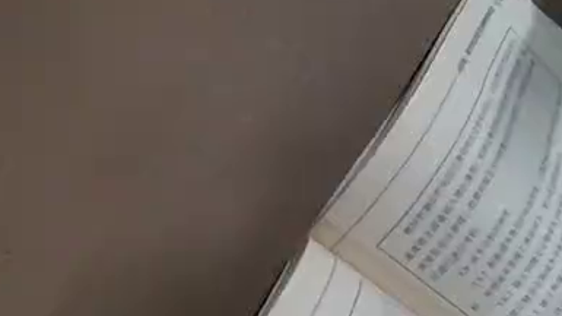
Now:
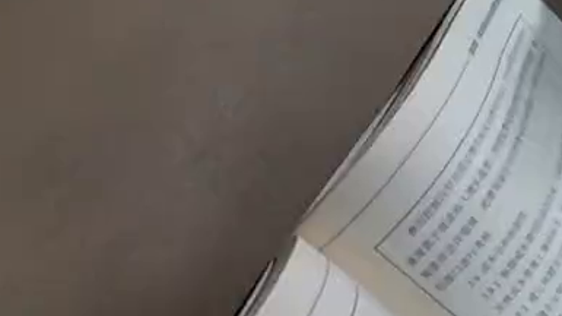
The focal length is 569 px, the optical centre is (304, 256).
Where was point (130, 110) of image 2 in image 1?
[166, 137]
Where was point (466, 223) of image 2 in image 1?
[455, 222]
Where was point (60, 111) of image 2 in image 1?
[109, 143]
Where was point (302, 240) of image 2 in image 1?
[313, 241]
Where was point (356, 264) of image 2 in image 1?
[360, 260]
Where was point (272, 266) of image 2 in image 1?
[287, 268]
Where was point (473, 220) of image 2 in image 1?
[461, 219]
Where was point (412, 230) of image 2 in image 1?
[407, 230]
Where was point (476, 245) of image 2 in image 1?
[465, 240]
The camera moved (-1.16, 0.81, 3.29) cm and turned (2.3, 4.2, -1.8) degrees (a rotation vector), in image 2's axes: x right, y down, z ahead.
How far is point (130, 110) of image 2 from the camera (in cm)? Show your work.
Same point in image 1: (166, 137)
Lens distortion: small
With the camera's turn undone = (166, 137) rotated by (-2.3, -4.2, 1.8) degrees = (126, 154)
Disparity in y = 154 - 110 = 44 px
Pixels from centre = 154 - 256 = -102 px
Depth = (focal length * move down - pixels from centre * move ahead) / disparity = (569 * 0.81 - (-102) * 3.29) / 44 = (460.89 - (-335.58)) / 44 = 796.47 / 44 = 18.1 cm
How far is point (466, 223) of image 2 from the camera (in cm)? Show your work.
Same point in image 1: (455, 222)
Lens distortion: small
With the camera's turn undone = (455, 222) rotated by (-2.3, -4.2, 1.8) degrees = (412, 249)
Disparity in x = 412 - 466 = -54 px
Pixels from centre = 412 - 304 = 108 px
Depth = (focal length * move right - pixels from centre * move ahead) / disparity = (569 * (-1.16) - 108 * 3.29) / (-54) = (-660.04 - 355.32) / (-54) = -1015.36 / (-54) = 18.8 cm
